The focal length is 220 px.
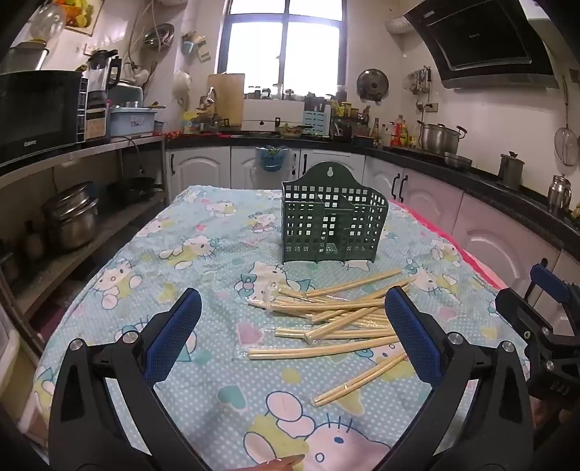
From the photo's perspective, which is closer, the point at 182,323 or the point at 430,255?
the point at 182,323

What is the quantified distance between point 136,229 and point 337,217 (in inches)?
44.53

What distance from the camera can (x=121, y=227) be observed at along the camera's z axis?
2.520 feet

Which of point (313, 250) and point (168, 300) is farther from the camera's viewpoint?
point (313, 250)

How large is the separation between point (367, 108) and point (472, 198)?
1.45 m

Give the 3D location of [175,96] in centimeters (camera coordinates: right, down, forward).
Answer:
(-86.3, -102.1, 130.4)

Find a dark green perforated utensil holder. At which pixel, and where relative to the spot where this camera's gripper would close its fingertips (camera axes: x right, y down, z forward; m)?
(331, 217), offset (0.068, -0.056, 0.230)

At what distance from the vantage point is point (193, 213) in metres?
0.55

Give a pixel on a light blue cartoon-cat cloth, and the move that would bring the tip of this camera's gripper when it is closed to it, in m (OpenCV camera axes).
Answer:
(203, 231), offset (-0.183, -0.034, 0.322)

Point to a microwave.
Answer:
(40, 108)

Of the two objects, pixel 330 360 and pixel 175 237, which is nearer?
pixel 330 360

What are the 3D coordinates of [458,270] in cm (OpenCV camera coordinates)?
(34.8, 8.2, 35.9)

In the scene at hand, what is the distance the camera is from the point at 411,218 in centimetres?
61.2

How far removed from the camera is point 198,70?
140.2 centimetres

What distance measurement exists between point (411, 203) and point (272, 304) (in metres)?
0.83

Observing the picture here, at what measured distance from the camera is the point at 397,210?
2.192ft

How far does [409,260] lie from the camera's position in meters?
0.39

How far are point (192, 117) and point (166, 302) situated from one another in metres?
1.68

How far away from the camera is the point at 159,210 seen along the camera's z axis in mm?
1264

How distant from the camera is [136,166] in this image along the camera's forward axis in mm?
1178
